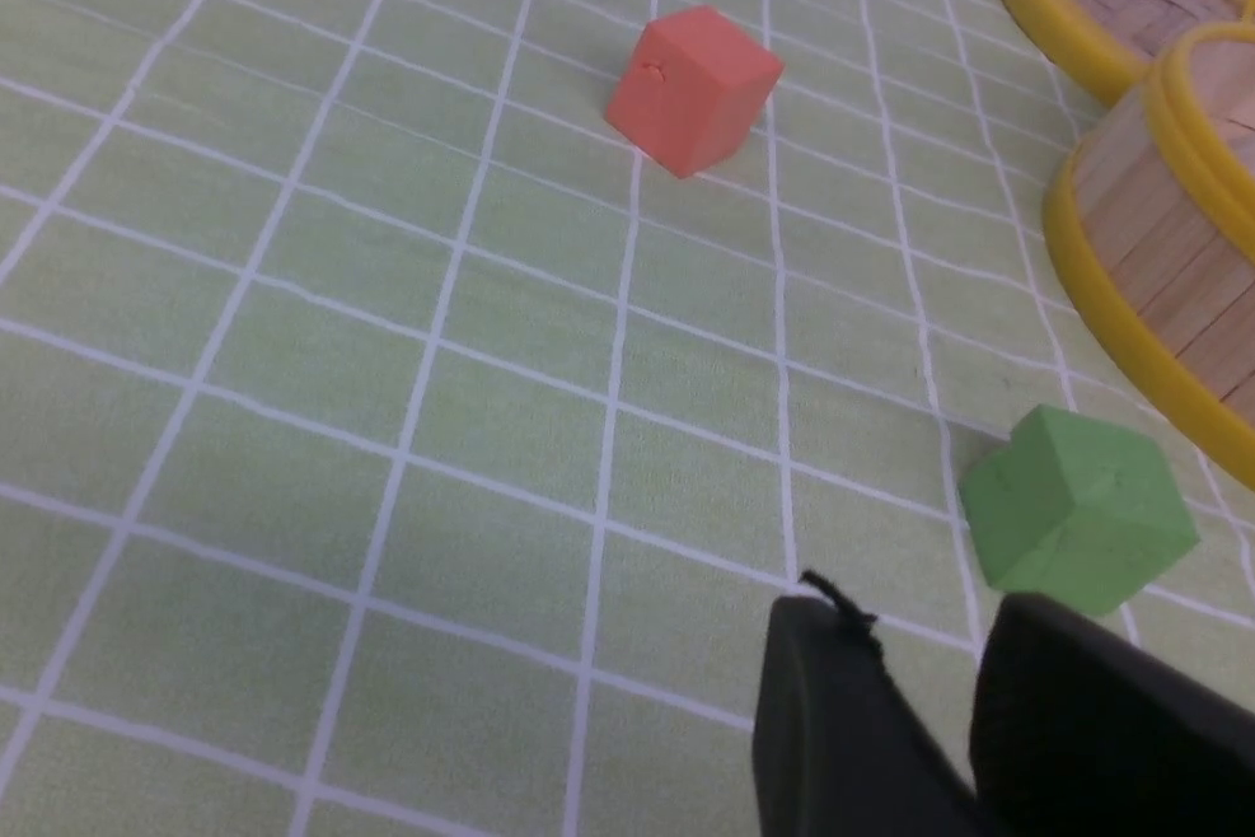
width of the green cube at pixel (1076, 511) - 6 cm
